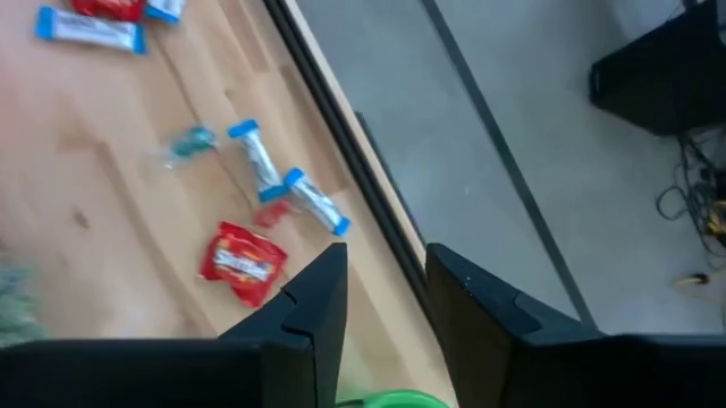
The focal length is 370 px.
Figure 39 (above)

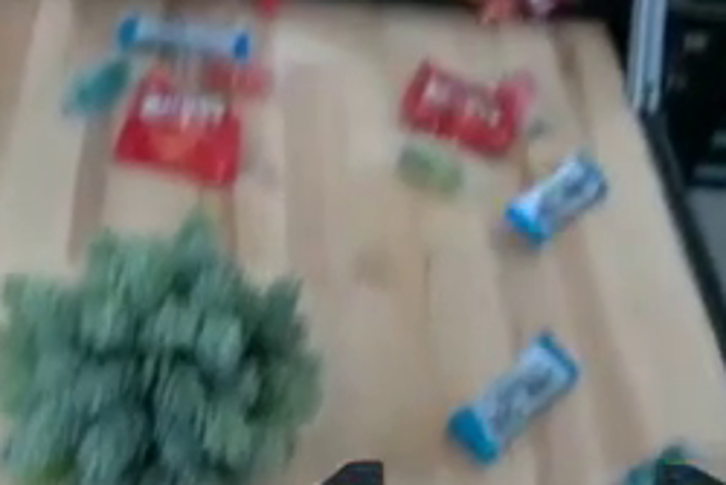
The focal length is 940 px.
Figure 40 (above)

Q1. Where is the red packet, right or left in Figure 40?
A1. left

